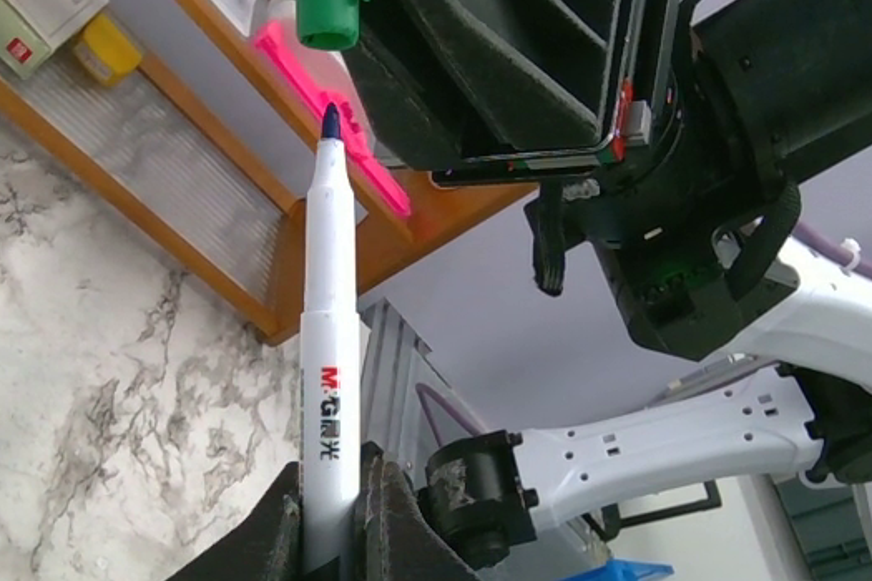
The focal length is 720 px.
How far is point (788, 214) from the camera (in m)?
0.279
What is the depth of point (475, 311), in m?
0.809
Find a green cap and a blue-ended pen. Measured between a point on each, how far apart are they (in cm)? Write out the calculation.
Green cap: at (324, 20), depth ≈ 12.9 cm
Blue-ended pen: at (329, 354), depth ≈ 12.6 cm
Difference in the image plane ≈ 6.0 cm
Depth difference = 12.9 − 12.6 = 0.3 cm
Distance = √(difference in the image plane² + depth difference²) = √(6.0² + 0.3²) = 6.0 cm
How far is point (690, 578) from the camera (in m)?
2.470
